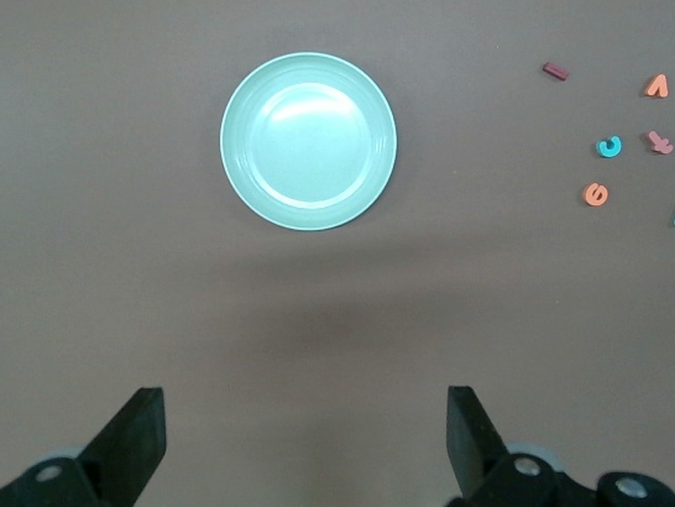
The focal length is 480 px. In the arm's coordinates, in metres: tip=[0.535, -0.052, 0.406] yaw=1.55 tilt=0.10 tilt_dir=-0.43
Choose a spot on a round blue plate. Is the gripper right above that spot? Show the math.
Round blue plate: pixel (307, 126)
Going straight down, the gripper lands at: (342, 207)
Error right in the picture ≈ -0.040 m
Error up in the picture ≈ 0.091 m
Picture right, in the arm's axes = (cos(yaw), sin(yaw)) = (cos(1.55), sin(1.55)) = (0.021, 1.000)
Picture up, in the arm's axes = (-sin(yaw), cos(yaw)) = (-1.000, 0.021)
Move = error right × picture right + error up × picture up = -0.040 × (0.021, 1.000) + 0.091 × (-1.000, 0.021) = (-0.092, -0.038) m
New position = tip + move = (0.535, -0.052) + (-0.092, -0.038) = (0.443, -0.090) m
Length of the move = √((-0.092)² + (-0.038)²) = 0.100 m
Lined up (within 0.02 m)? 0.100 ≥ 0.02, so no
